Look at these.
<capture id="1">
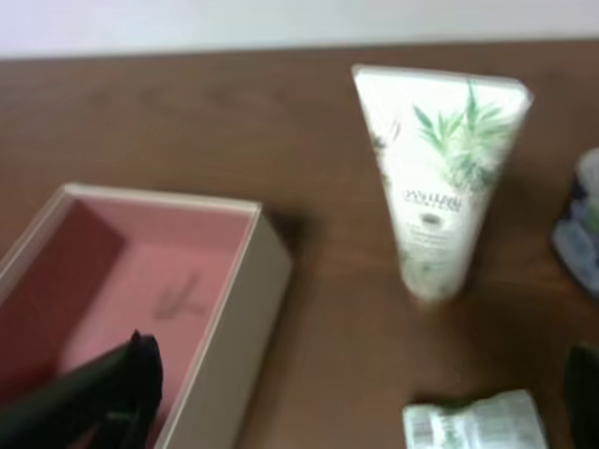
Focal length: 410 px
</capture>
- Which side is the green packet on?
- right
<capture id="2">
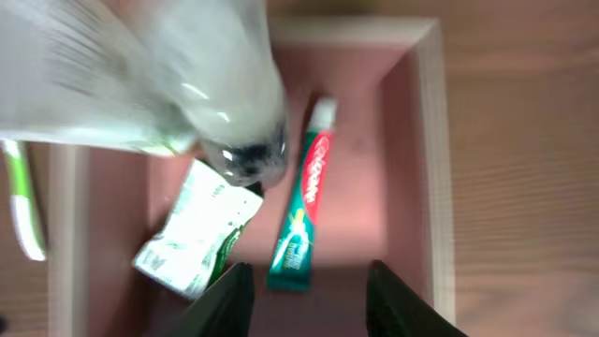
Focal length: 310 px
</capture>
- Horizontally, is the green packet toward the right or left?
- left
